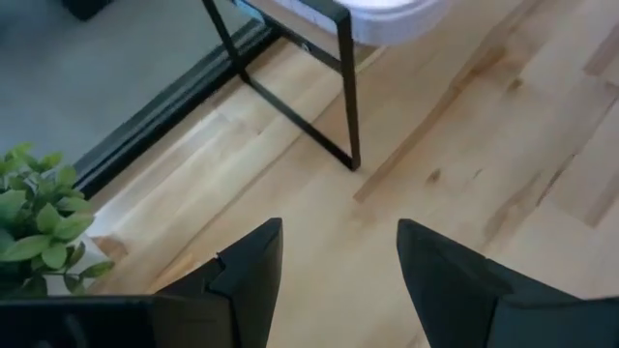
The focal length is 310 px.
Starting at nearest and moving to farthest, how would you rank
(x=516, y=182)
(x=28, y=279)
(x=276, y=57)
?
(x=28, y=279) < (x=516, y=182) < (x=276, y=57)

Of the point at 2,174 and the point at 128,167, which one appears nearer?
the point at 2,174

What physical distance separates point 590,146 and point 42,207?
491 millimetres

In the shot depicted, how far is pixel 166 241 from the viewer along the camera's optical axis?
326 mm

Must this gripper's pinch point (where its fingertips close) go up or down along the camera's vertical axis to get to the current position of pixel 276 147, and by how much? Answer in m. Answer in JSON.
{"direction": "up", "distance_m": 0.053}

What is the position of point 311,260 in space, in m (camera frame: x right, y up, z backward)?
(0.000, -0.079, -0.298)

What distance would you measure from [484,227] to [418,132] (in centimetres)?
11.8

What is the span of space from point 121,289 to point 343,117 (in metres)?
0.296

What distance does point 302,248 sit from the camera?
0.998 ft

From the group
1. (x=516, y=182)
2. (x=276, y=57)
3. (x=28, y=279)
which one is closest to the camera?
(x=28, y=279)

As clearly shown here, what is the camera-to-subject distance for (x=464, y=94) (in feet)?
1.176

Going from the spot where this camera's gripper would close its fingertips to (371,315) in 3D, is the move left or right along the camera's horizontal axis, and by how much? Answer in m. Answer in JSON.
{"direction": "right", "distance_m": 0.041}

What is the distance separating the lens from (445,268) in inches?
2.87

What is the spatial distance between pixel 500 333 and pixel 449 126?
1.050ft

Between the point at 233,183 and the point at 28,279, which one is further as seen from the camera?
the point at 233,183

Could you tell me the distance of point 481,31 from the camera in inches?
15.66

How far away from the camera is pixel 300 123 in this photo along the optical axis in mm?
370

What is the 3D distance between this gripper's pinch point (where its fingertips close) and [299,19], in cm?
15.8

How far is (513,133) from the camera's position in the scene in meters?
0.327

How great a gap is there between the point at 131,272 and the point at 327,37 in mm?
294

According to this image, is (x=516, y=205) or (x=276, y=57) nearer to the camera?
(x=516, y=205)

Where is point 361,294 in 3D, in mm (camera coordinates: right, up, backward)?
(44, -105, -278)

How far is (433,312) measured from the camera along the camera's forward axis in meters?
0.079

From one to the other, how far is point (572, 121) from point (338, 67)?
0.281 metres

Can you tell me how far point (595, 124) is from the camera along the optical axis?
1.046 feet

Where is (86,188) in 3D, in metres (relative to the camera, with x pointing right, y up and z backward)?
(-0.263, -0.014, -0.362)

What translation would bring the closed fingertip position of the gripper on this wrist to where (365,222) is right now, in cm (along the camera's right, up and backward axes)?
(4.2, -2.6, -19.7)
